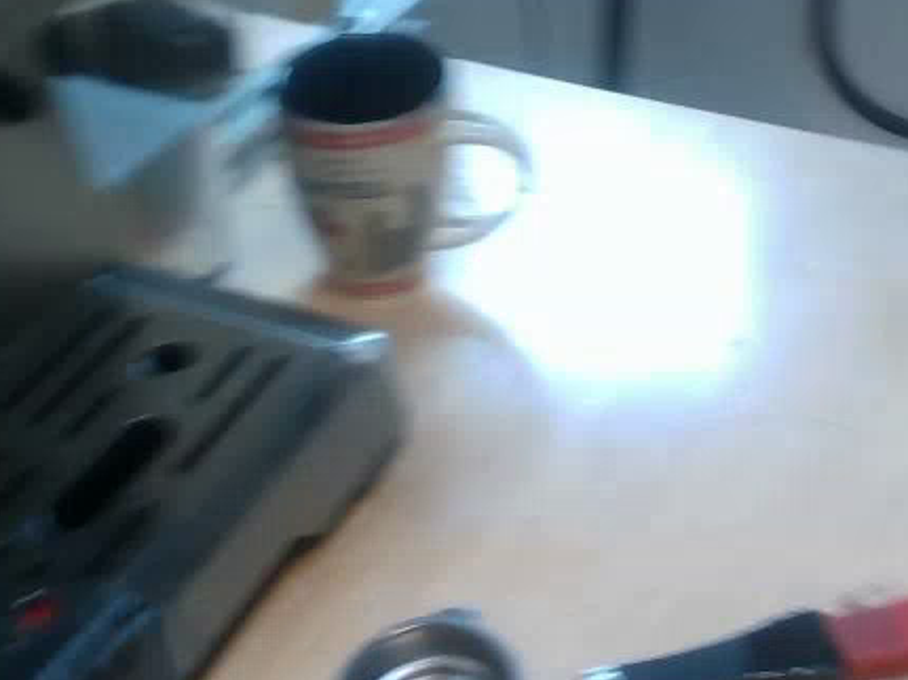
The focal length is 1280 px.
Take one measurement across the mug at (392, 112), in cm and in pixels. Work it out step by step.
Physical size: about 10.4 cm
Edges: (366, 35), (440, 249)
Apparent size = sqrt((440 - 366)^2 + (249 - 35)^2) = 226 px
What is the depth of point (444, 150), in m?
0.558
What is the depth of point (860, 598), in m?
0.446
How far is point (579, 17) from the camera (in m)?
1.984
